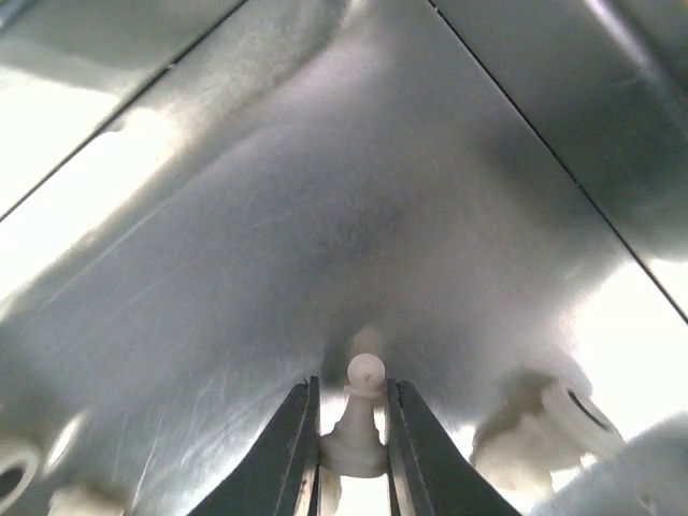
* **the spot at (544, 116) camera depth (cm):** 9.1
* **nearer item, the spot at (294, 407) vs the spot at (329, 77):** spot at (294, 407)
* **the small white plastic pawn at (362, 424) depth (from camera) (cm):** 9.0
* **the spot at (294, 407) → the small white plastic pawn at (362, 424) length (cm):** 2.1
